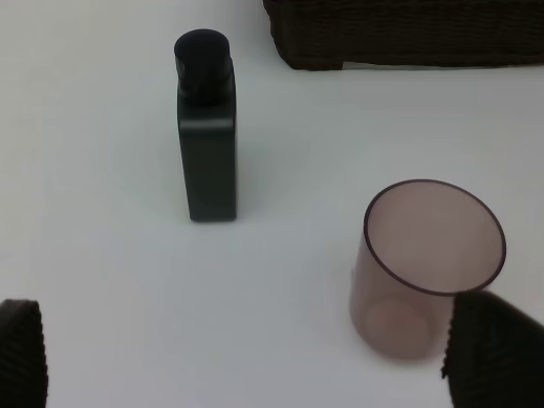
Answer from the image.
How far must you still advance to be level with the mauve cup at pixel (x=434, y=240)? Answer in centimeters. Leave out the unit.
20.2
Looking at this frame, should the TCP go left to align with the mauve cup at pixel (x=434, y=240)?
no
